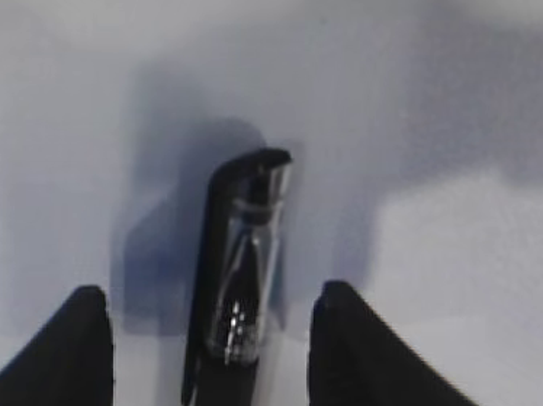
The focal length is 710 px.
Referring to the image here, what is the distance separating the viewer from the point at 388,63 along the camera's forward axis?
0.116m

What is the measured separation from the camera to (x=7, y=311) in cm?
12.7

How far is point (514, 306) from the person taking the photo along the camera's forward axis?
134 millimetres

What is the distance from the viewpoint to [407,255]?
0.129m

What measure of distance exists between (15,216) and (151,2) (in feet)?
0.145

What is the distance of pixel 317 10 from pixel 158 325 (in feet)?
0.204

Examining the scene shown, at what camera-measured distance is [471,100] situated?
11.9cm

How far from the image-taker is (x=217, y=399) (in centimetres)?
12.8

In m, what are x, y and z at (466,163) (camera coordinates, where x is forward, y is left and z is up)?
(0.123, -0.033, 0.007)

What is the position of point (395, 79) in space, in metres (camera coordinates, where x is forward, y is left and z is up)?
(0.117, -0.020, 0.020)

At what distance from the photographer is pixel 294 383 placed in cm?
13.7

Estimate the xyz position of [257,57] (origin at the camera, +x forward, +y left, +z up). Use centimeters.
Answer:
(11.4, 0.2, 2.4)

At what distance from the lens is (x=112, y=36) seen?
11.1 centimetres

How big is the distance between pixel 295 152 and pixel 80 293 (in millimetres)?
42

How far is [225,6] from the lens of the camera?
4.36 inches

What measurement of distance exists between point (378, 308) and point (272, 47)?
51 millimetres

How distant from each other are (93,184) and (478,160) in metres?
0.065

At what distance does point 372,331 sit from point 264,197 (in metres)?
0.027
